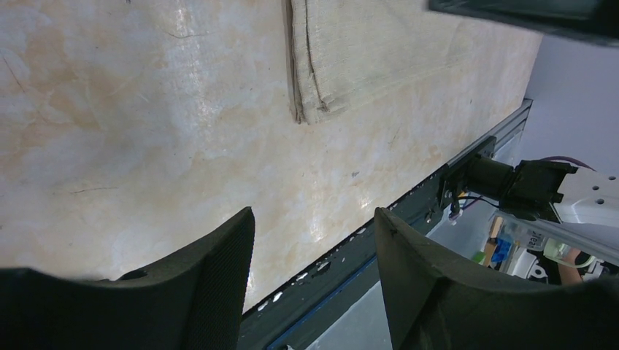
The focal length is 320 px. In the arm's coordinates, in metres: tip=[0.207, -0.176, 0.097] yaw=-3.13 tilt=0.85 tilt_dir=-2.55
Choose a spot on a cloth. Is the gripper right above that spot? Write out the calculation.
Cloth: at (372, 44)
Where the gripper would land: (222, 163)
Error right in the image ≈ 0.145 m
Error up in the image ≈ 0.068 m
Image right, in the arm's axes = (cos(yaw), sin(yaw)) = (cos(-3.13), sin(-3.13)) = (-1.000, -0.012)
Image up, in the arm's axes = (-sin(yaw), cos(yaw)) = (0.012, -1.000)
Move = error right × image right + error up × image up = 0.145 × (-1.000, -0.012) + 0.068 × (0.012, -1.000) = (-0.144, -0.070) m
Target = tip + move = (0.207, -0.176) + (-0.144, -0.070) = (0.063, -0.246) m
Distance to move = √((-0.144)² + (-0.070)²) = 0.160 m
Lined up (within 0.02 m)? 0.160 ≥ 0.02, so no
